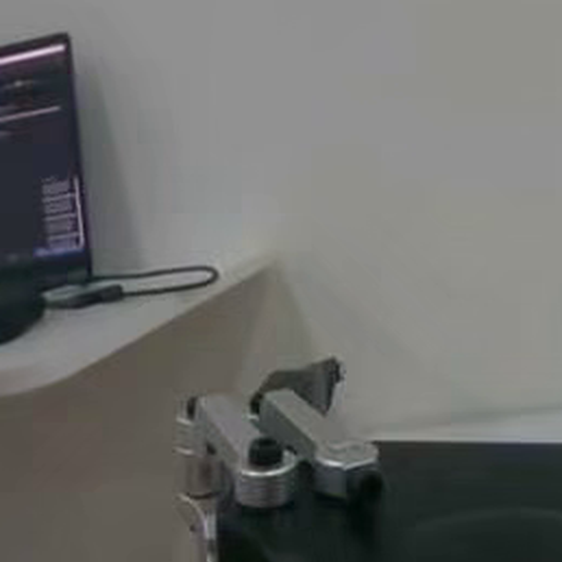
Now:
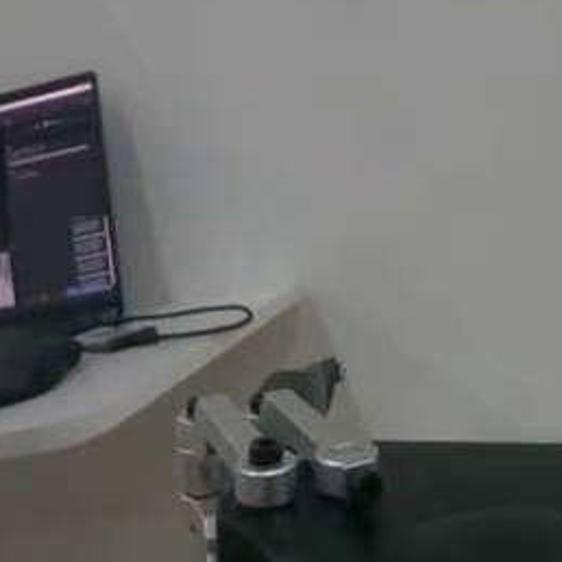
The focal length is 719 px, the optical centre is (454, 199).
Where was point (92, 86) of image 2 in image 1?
[65, 47]
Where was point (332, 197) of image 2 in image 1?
[303, 165]
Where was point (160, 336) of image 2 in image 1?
[125, 293]
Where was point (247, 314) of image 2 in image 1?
[213, 274]
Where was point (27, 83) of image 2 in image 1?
[0, 43]
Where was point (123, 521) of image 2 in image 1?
[88, 482]
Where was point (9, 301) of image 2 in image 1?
out of view
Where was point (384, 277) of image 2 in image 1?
[353, 246]
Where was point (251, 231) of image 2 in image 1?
[222, 197]
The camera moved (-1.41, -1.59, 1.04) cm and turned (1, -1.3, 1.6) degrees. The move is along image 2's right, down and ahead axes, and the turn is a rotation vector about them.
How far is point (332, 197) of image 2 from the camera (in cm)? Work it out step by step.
In image 1: (303, 165)
Lens distortion: small
Corrected for the turn = (303, 165) rotated by (-1, 1.3, -1.6) degrees = (319, 182)
Shift in y = 182 - 197 = -15 px
Pixels from centre = 182 - 199 = -17 px
Depth = (focal length * move down - pixels from centre * move ahead) / shift = (719 * (-1.59) - (-17) * 1.04) / (-15) = (-1143.21 - (-17.68)) / (-15) = -1125.53 / (-15) = 75.0 cm
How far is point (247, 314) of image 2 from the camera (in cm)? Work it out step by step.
In image 1: (213, 274)
Lens distortion: small
Corrected for the turn = (213, 274) rotated by (-1, 1.3, -1.6) degrees = (233, 293)
Shift in y = 293 - 314 = -21 px
Pixels from centre = 293 - 199 = 94 px
Depth = (focal length * move down - pixels from centre * move ahead) / shift = (719 * (-1.59) - 94 * 1.04) / (-21) = (-1143.21 - 97.76) / (-21) = -1240.97 / (-21) = 59.1 cm
